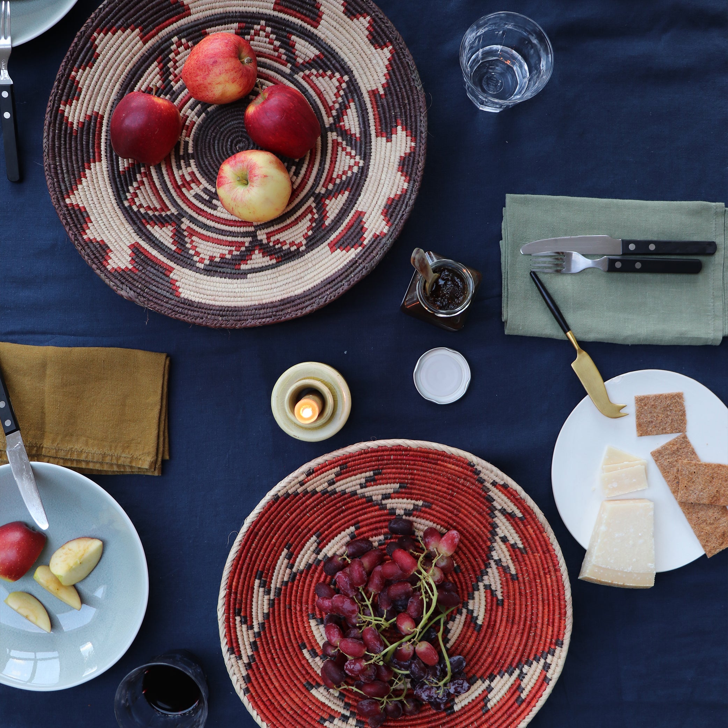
Say whether the stainless steel knife at (618, 247) is located less than 20 in from the camera that shot this. -> no
How far from the dinner fork at (609, 264) is the bunch of red grapes at (392, 623)? (Unit: inches) No need to be exact. Digits only. -> 17
Depth to the parmesan cheese slice at (621, 545), please. (Unit: inches) No need to be exact. Digits only. -> 34
Pixel (226, 479) — depth? (Unit: inches) No need to be exact. Digits only. -> 35
Find the real distance, not the image one, between the brass cheese knife at (582, 361) and the parmesan cheese slice at (621, 545). (Unit: inches) No need to be exact. Digits only. -> 8
Please give distance of the stainless steel knife at (618, 247) from the glass tumbler at (504, 60). (Unit: inches) No need to be exact. Digits only. -> 9
Let me know the depth of the brass cheese knife at (582, 361). (Unit: inches) No need to be exact. Digits only. -> 34
